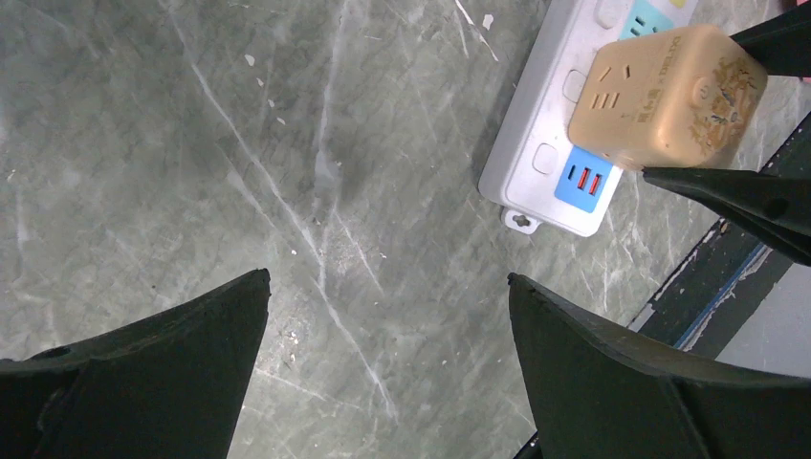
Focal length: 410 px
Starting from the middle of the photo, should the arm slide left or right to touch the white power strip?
right
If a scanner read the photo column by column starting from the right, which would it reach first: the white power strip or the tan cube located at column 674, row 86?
the tan cube
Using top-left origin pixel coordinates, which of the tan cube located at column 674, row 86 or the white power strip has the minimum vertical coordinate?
the tan cube
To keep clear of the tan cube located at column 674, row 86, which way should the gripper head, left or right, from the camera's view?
left
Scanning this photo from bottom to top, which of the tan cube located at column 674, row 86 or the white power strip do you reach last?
the tan cube
